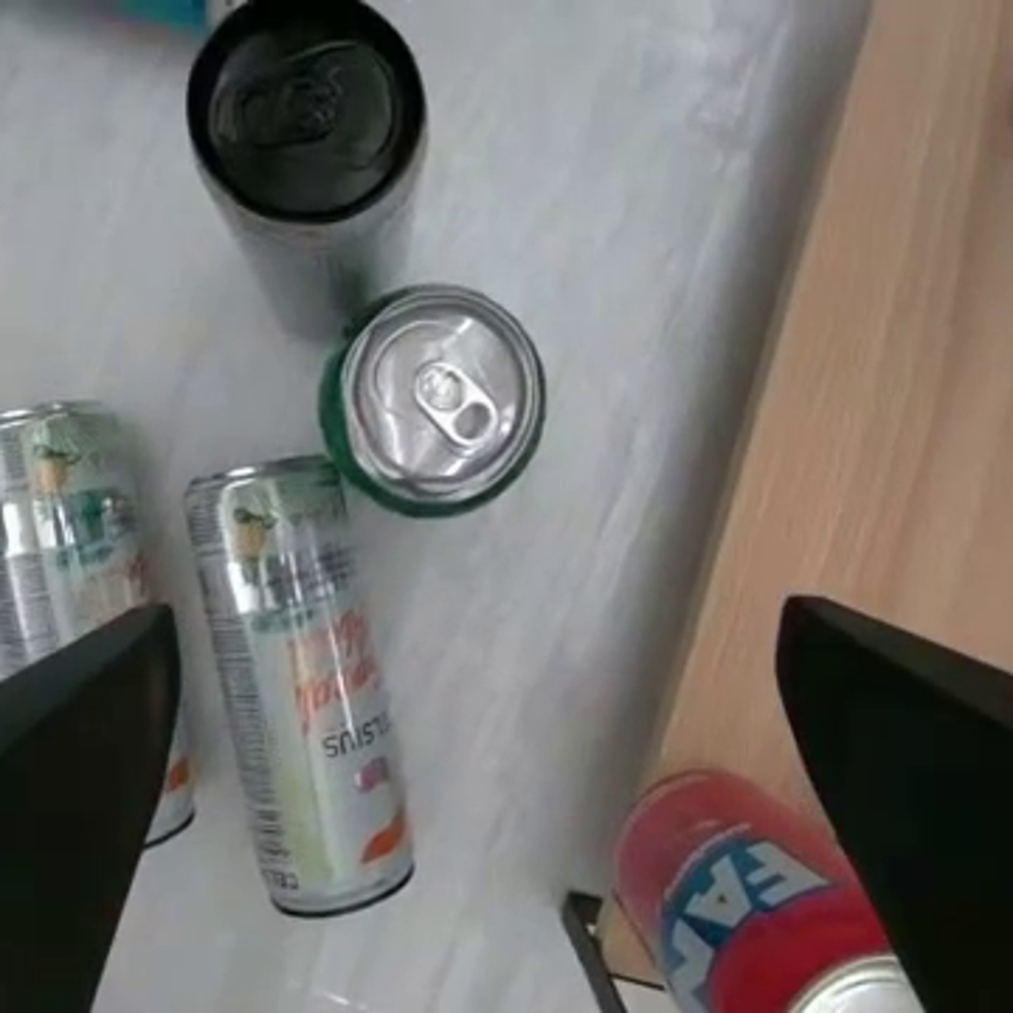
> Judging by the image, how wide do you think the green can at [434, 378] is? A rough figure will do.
Around 6 cm across.
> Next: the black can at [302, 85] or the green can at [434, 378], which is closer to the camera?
The black can is closer to the camera.
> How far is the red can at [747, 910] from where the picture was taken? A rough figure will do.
Approximately 23 cm.
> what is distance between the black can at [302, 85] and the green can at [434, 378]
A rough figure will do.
Estimated: 8 cm.
